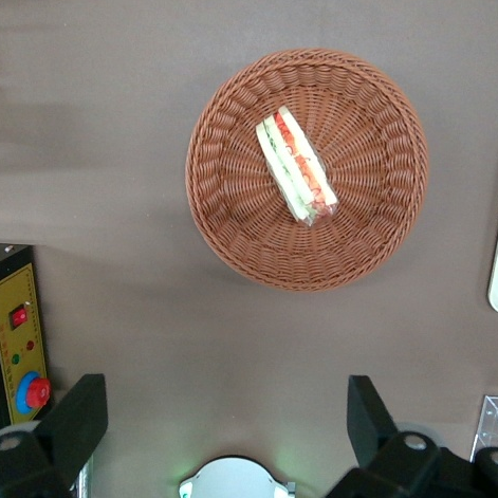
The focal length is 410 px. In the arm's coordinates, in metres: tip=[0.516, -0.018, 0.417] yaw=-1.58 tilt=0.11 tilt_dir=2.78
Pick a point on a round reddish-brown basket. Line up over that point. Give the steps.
Round reddish-brown basket: at (237, 234)
Where the gripper would land: (261, 207)
Gap right in the image ≈ -0.033 m
Gap up in the image ≈ -0.034 m
Image right, in the arm's axes = (cos(yaw), sin(yaw)) = (cos(-1.58), sin(-1.58)) = (-0.009, -1.000)
Image up, in the arm's axes = (-sin(yaw), cos(yaw)) = (1.000, -0.009)
Move = gap right × image right + gap up × image up = -0.033 × (-0.009, -1.000) + (-0.034) × (1.000, -0.009) = (-0.034, 0.033) m
Target = tip + move = (0.516, -0.018) + (-0.034, 0.033) = (0.482, 0.015) m
Length of the move = √((-0.034)² + 0.033²) = 0.047 m
Lined up to begin with (within 0.02 m)? 0.047 ≥ 0.02, so no
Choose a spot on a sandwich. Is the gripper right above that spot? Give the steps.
Sandwich: at (296, 167)
Where the gripper would land: (261, 207)
Gap right in the image ≈ 0.042 m
Gap up in the image ≈ 0.060 m
Image right, in the arm's axes = (cos(yaw), sin(yaw)) = (cos(-1.58), sin(-1.58)) = (-0.009, -1.000)
Image up, in the arm's axes = (-sin(yaw), cos(yaw)) = (1.000, -0.009)
Move = gap right × image right + gap up × image up = 0.042 × (-0.009, -1.000) + 0.060 × (1.000, -0.009) = (0.060, -0.043) m
Target = tip + move = (0.516, -0.018) + (0.060, -0.043) = (0.576, -0.061) m
Length of the move = √(0.060² + (-0.043)²) = 0.074 m
Lined up (within 0.02 m)? 0.074 ≥ 0.02, so no
